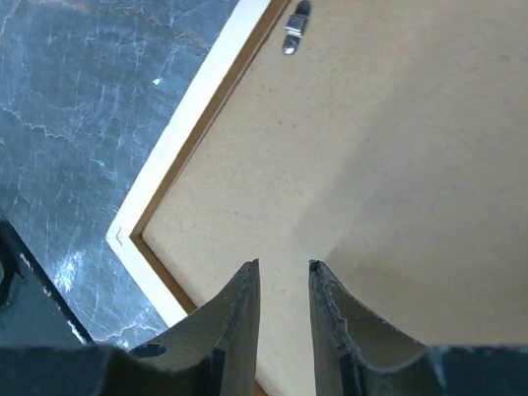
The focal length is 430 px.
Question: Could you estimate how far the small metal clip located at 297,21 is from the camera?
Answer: 0.175 metres

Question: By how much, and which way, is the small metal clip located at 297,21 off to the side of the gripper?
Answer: 0.005 metres right

